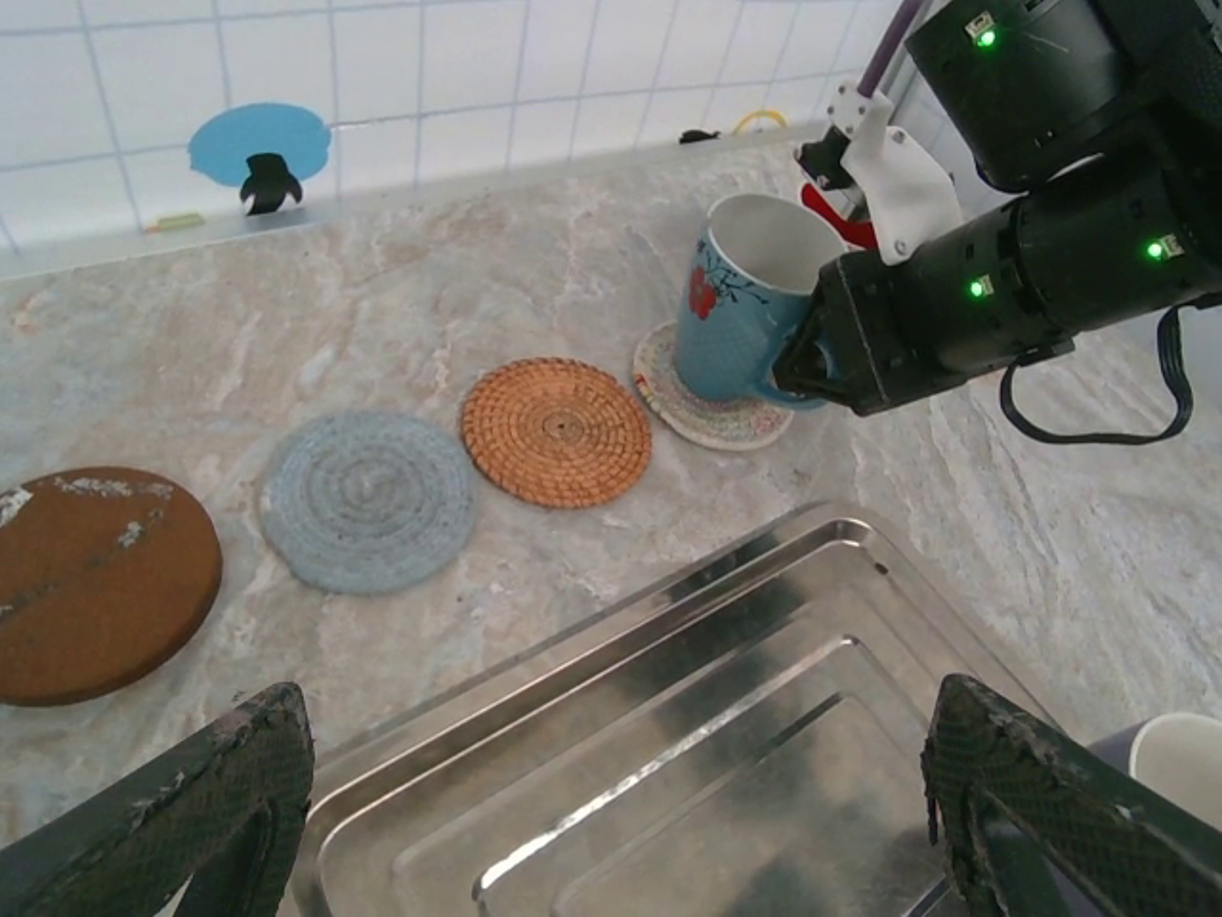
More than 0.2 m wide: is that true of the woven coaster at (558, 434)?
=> Nope.
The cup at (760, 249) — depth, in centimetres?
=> 43.7
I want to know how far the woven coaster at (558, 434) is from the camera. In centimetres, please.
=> 42.2
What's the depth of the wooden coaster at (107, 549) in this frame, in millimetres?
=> 322
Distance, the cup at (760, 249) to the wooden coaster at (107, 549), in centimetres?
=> 36.6
